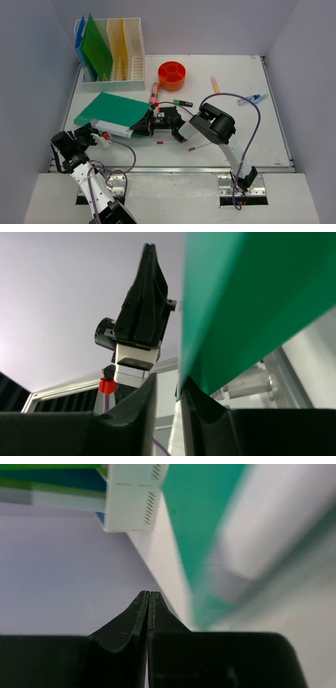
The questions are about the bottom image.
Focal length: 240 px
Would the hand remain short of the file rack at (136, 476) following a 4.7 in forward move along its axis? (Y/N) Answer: Y.
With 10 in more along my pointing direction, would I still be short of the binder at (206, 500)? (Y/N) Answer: N.
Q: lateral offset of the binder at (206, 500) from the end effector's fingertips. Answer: Right by 2.4 in.
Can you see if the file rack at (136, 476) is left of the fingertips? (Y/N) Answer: Y.
